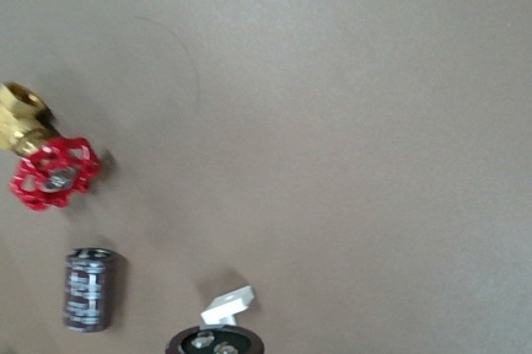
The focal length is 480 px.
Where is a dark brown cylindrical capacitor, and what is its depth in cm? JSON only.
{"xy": [90, 271], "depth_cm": 28.0}
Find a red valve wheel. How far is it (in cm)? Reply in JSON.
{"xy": [60, 170], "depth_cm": 26.0}
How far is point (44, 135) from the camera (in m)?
0.28
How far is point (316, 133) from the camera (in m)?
0.27
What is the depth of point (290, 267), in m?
0.28
